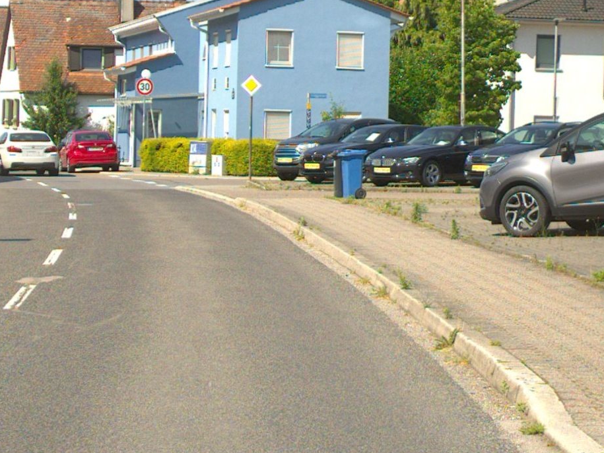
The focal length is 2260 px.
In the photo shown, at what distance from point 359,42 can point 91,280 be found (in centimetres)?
5764

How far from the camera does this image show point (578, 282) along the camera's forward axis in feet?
64.0

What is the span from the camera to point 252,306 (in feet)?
60.8

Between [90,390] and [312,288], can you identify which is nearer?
[90,390]

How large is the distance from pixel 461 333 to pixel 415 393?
307cm

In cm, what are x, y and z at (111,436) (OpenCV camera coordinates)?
(-92, 101, 1099)

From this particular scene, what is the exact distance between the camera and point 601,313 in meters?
16.6

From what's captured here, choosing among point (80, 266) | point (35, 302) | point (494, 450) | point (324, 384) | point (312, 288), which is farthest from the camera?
point (80, 266)

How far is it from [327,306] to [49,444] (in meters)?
8.10

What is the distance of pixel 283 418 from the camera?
11.7 meters

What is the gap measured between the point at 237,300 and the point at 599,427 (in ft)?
27.5

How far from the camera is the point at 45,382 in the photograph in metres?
13.2

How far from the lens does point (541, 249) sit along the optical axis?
24042 mm

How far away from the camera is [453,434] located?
11223mm

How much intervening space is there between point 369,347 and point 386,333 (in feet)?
3.37

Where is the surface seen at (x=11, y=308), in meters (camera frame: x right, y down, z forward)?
(-2.33, 0.65, 18.18)

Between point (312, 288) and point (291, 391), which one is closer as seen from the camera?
point (291, 391)

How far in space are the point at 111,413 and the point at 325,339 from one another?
4.30m

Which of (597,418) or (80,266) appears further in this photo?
(80,266)

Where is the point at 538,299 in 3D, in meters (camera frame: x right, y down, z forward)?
(1.89, 0.58, 18.04)

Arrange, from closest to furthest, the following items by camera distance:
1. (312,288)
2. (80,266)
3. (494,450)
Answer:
1. (494,450)
2. (312,288)
3. (80,266)

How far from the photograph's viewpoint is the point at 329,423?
37.9 ft

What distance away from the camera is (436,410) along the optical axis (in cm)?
1204
